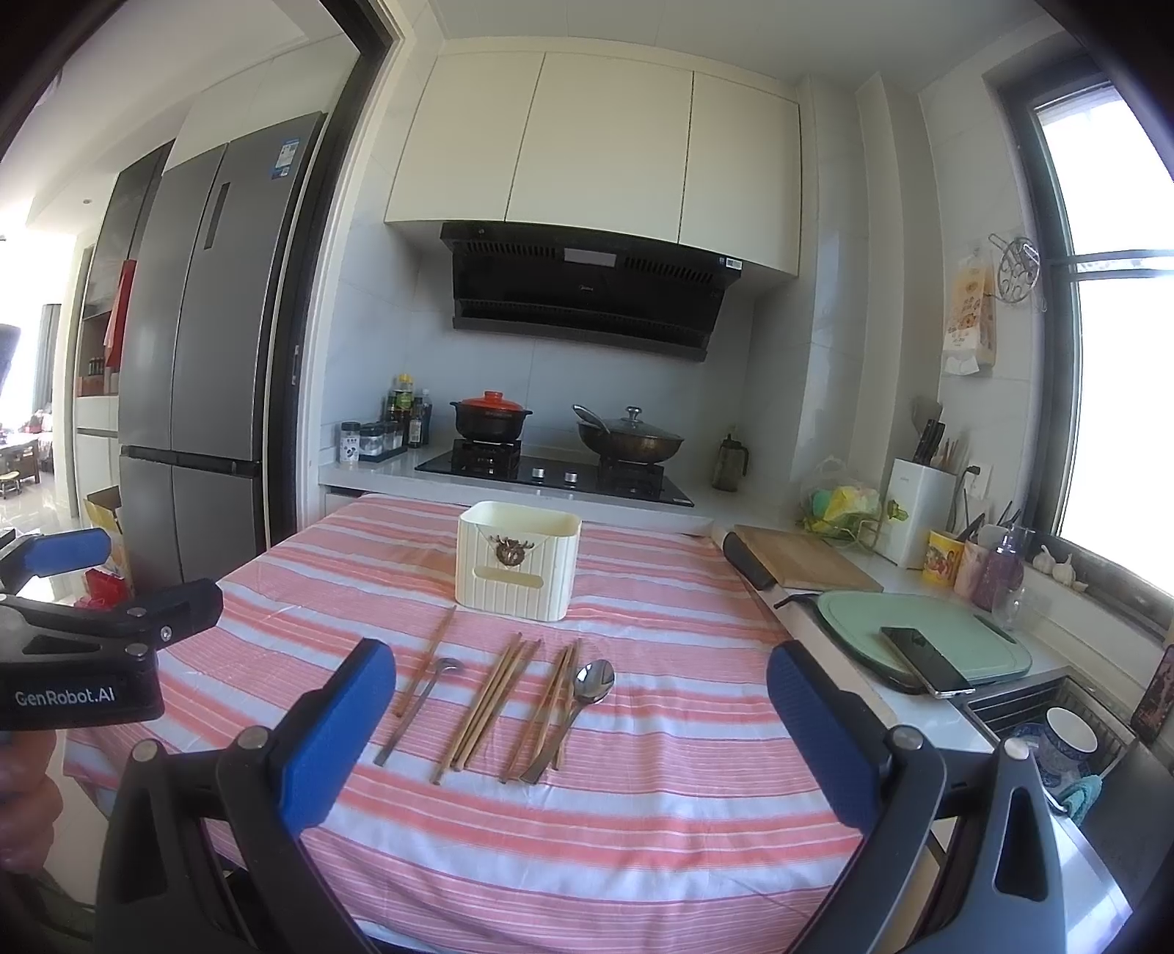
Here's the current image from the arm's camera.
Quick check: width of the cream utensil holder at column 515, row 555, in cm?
Looks like 16.1 centimetres.
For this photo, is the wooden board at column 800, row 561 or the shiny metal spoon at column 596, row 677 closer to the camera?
Looks like the shiny metal spoon.
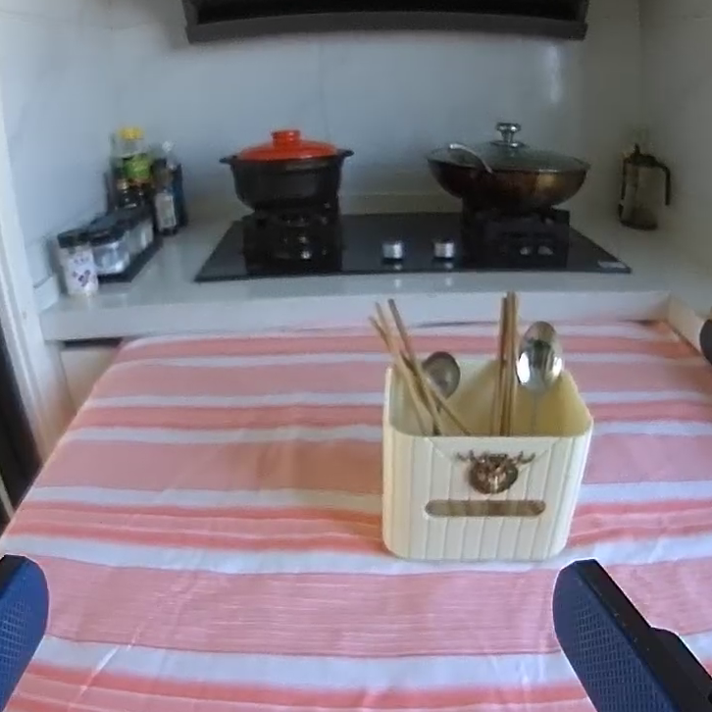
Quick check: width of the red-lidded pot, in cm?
Looks like 19.8 centimetres.
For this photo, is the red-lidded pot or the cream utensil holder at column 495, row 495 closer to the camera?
Looks like the cream utensil holder.
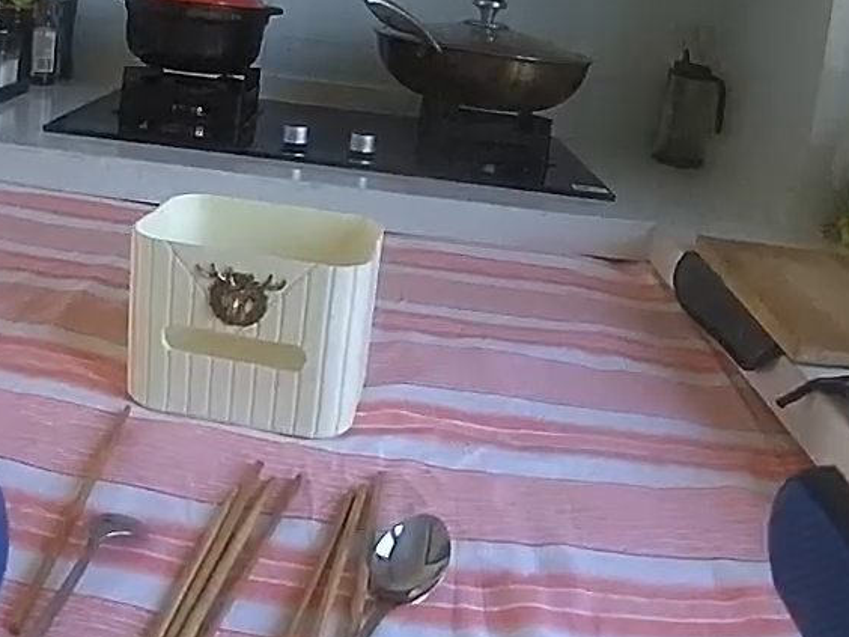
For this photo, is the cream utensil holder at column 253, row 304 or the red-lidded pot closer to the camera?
Looks like the cream utensil holder.
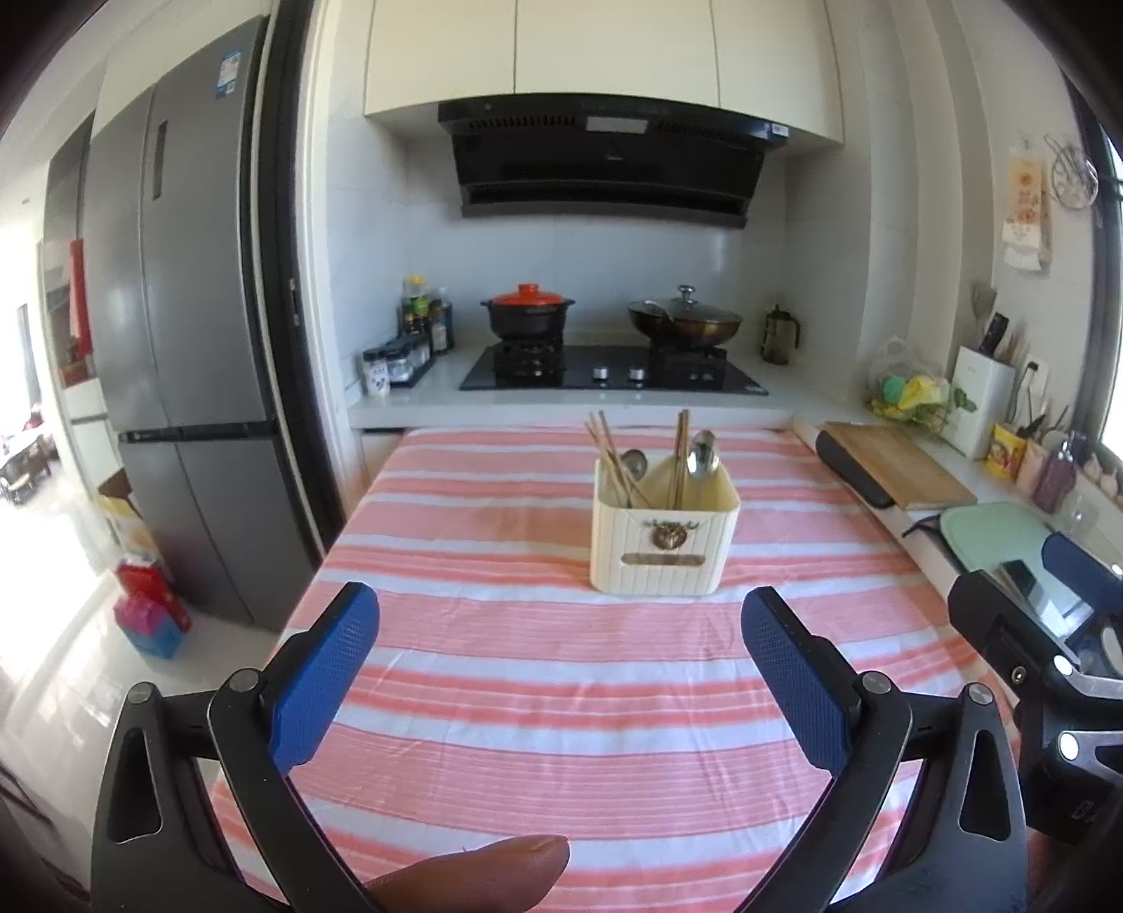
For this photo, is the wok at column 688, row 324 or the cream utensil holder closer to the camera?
Looks like the cream utensil holder.
